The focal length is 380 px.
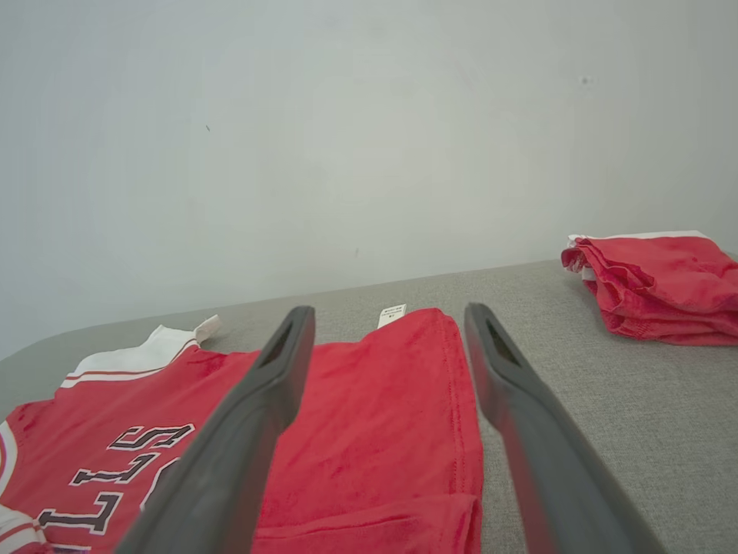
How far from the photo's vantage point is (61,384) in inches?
16.33

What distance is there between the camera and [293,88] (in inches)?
22.79

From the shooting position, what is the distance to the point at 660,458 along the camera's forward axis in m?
0.20

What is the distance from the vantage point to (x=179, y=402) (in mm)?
344

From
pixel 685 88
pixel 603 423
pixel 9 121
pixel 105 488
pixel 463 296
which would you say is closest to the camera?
pixel 603 423

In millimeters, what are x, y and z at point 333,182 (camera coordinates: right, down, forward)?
(-57, -154, 628)

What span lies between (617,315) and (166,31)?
70.1 cm

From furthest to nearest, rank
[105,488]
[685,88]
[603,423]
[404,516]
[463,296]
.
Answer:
[685,88]
[463,296]
[105,488]
[603,423]
[404,516]

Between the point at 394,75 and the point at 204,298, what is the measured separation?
53.0 cm

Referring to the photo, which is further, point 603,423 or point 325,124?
point 325,124

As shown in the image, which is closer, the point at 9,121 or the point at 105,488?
the point at 105,488

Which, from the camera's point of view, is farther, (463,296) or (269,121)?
(269,121)

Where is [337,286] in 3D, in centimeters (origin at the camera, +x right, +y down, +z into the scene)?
(-5.6, 1.8, 70.3)

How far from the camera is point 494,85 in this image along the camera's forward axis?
53.3cm

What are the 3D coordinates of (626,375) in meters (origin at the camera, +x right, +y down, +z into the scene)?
(0.186, 0.072, 0.257)

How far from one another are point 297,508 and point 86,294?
78.7cm

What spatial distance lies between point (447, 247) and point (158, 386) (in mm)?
456

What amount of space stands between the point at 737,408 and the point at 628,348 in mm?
77

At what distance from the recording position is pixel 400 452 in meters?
0.24

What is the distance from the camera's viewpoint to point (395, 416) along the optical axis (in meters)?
0.27

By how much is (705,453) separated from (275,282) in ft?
2.11

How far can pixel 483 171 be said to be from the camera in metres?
0.58

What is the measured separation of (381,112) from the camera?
573mm
